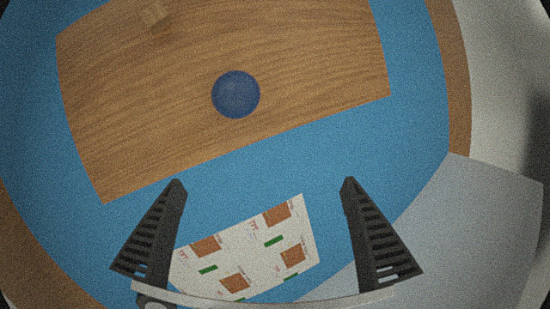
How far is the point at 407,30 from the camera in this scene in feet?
1.114

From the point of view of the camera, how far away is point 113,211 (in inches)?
8.12

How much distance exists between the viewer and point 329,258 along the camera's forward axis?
1.320 ft

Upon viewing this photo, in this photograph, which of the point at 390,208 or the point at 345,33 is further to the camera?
the point at 390,208

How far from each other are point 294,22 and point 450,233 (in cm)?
64.3

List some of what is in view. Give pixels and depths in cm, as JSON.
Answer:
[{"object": "block", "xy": [155, 17], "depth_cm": 15.1}, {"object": "ball", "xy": [235, 94], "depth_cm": 18.5}]

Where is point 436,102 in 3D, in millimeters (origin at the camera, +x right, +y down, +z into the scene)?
(531, -171, 454)

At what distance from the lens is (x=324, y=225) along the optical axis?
0.361 metres

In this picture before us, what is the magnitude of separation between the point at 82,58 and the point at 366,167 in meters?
0.535

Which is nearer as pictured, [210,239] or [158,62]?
[158,62]

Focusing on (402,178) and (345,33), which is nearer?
(345,33)

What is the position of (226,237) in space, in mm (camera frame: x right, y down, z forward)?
(-80, 136, 285)

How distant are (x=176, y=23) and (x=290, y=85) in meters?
0.184

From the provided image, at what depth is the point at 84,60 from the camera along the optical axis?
0.467 feet

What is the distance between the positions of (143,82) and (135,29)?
0.080 metres

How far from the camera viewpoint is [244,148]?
0.263 meters

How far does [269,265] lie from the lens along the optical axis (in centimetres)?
33.5

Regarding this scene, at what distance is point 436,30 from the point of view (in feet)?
4.504
